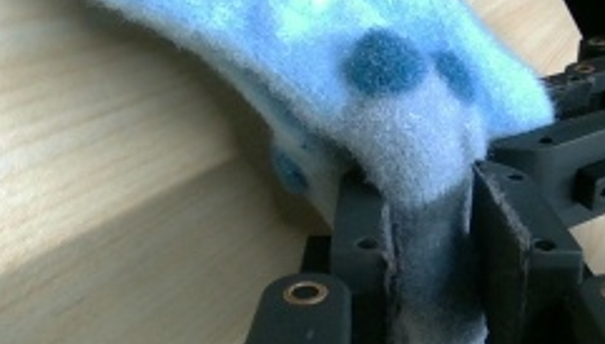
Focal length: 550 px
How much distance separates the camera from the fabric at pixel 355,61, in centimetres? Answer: 8.9 centimetres
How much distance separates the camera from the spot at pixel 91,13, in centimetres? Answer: 11.5 centimetres
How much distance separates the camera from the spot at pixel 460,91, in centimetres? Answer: 10.0 centimetres
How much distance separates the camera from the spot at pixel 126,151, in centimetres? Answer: 10.9 centimetres
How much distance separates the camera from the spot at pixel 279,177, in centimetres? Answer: 12.9 centimetres
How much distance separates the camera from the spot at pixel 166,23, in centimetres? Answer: 8.9 centimetres
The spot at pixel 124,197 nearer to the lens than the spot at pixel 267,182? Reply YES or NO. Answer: YES
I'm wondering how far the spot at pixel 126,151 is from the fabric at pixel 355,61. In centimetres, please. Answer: 4.8 centimetres
